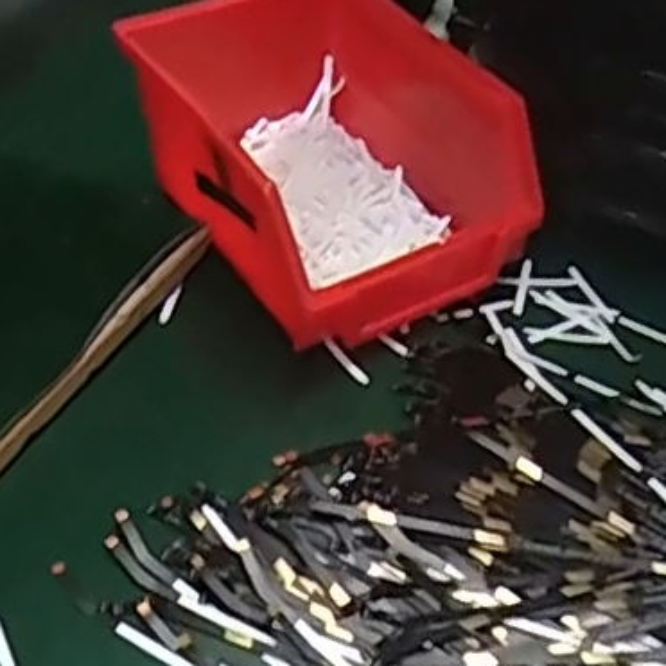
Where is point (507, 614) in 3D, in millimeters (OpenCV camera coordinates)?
(52, 83, 298)

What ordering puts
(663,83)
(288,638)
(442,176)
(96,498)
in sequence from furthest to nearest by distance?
(442,176)
(663,83)
(96,498)
(288,638)

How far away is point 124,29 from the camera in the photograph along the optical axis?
390 millimetres

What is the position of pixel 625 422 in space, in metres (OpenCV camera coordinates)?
(0.102, 0.031, 0.357)

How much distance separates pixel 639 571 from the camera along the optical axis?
1.018 ft

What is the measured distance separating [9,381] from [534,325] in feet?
0.632

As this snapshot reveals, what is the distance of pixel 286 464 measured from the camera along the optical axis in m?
0.339

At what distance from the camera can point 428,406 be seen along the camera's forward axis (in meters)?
0.358

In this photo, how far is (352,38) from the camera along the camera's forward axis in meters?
0.437

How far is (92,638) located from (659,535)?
0.580 feet

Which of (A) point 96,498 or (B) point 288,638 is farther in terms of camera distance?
(A) point 96,498

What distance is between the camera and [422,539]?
0.313m

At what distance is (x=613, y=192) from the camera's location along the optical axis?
0.399 metres

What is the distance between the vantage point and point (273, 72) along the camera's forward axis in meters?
0.453

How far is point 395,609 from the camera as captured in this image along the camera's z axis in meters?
0.297

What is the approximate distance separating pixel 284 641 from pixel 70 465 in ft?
0.311

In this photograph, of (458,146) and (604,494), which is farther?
(458,146)

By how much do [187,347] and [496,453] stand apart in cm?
12.2

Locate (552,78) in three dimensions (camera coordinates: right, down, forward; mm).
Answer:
(81, -94, 387)

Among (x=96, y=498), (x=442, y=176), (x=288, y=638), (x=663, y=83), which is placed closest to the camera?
(x=288, y=638)

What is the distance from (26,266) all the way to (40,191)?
4.6cm

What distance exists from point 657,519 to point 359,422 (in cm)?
10.3

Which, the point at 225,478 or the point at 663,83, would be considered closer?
the point at 225,478
